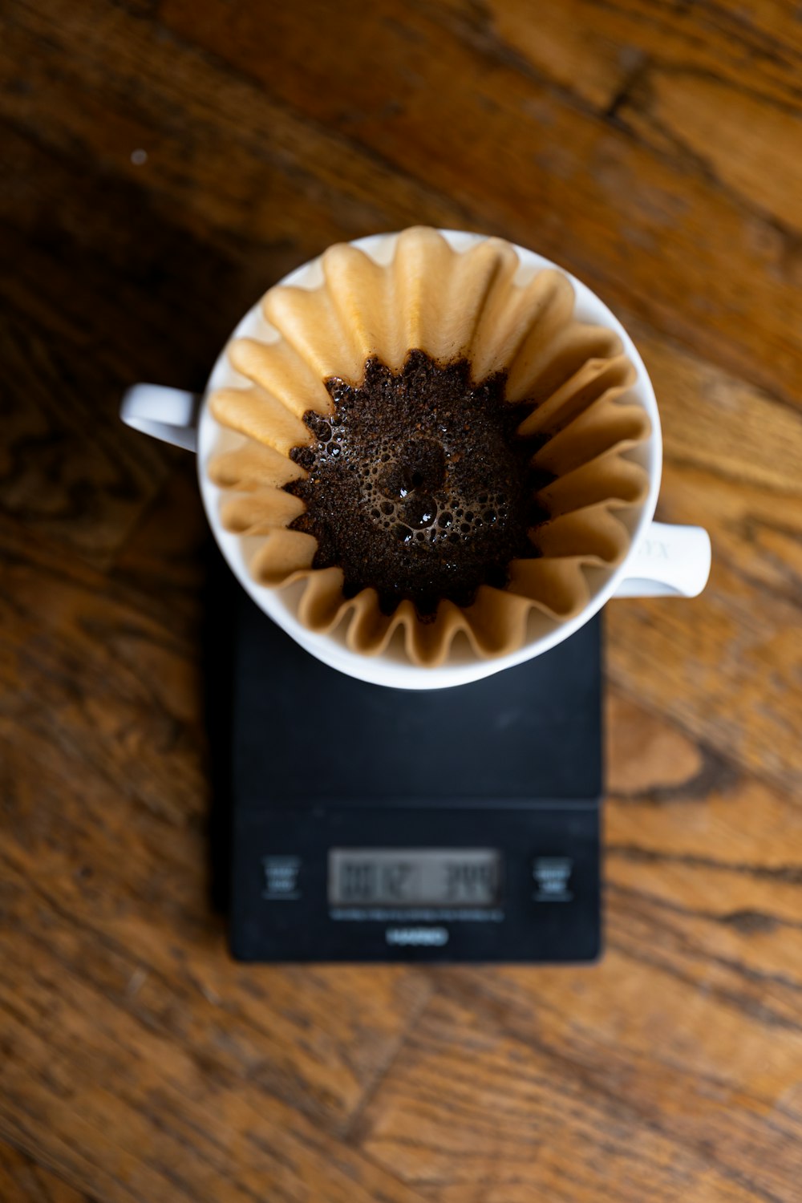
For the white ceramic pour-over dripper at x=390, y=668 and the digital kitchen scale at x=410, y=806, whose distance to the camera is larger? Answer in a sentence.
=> Seen from the camera, of the white ceramic pour-over dripper at x=390, y=668 and the digital kitchen scale at x=410, y=806 the further one is the digital kitchen scale.
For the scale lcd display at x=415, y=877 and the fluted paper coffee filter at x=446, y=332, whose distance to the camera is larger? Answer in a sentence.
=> Seen from the camera, of the scale lcd display at x=415, y=877 and the fluted paper coffee filter at x=446, y=332 the further one is the scale lcd display.
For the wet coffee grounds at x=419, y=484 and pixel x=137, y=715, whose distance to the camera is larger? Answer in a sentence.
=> Seen from the camera, of the wet coffee grounds at x=419, y=484 and pixel x=137, y=715 the further one is pixel x=137, y=715.
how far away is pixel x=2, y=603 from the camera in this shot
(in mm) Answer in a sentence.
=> From the viewpoint of this photo, pixel x=2, y=603 is 491 mm away.
